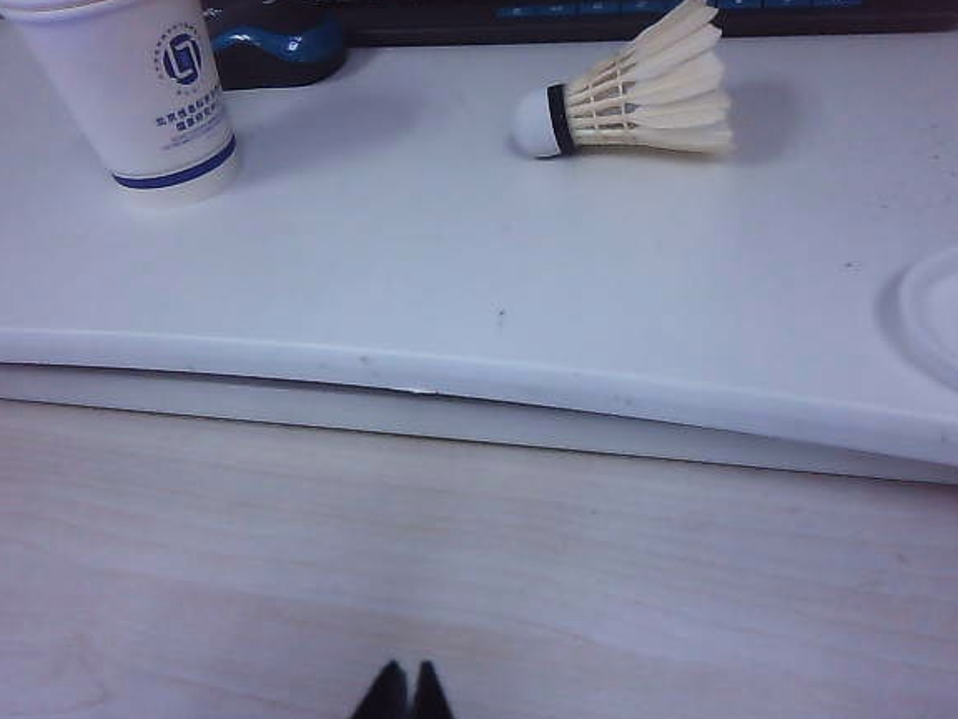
Operator: Would swinging the camera right bring the white paper cup at (125, 84) closer to the middle of the image?
Robot: No
Operator: Gripper shoves the badminton at (624, 94) sideways, camera view: which way does it go, right or left?
Robot: Right
Operator: If you had to nudge the badminton at (624, 94) out of the gripper's reach, which direction, left or right, in the camera frame would you nudge it?
Robot: Right
